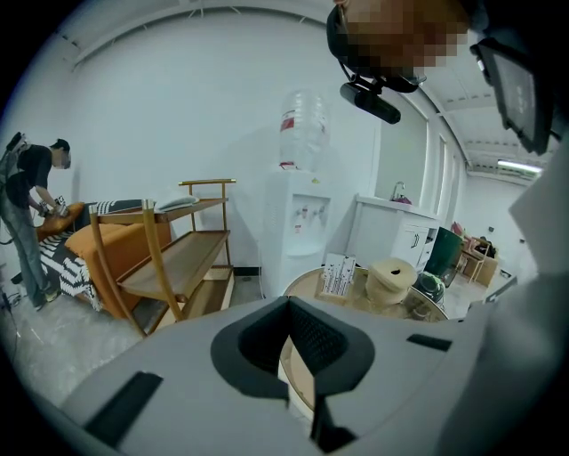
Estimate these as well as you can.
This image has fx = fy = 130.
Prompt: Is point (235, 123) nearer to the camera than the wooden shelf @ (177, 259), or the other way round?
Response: The wooden shelf @ (177, 259), it seems.

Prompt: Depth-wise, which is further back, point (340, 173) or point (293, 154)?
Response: Point (340, 173) is deeper.

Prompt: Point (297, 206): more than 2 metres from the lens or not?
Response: no

